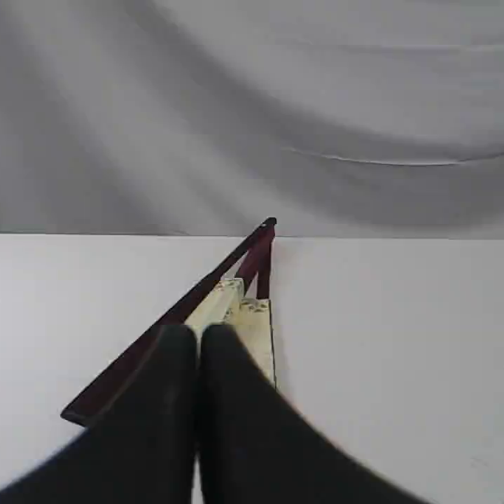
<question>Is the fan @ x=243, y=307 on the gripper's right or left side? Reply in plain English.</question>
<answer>Right, judging by the image.</answer>
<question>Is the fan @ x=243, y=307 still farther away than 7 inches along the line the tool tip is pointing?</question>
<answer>Yep.</answer>
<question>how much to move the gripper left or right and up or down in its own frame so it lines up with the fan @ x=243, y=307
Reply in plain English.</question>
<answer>Move the gripper 1.7 inches to the right and 7.5 inches down.</answer>
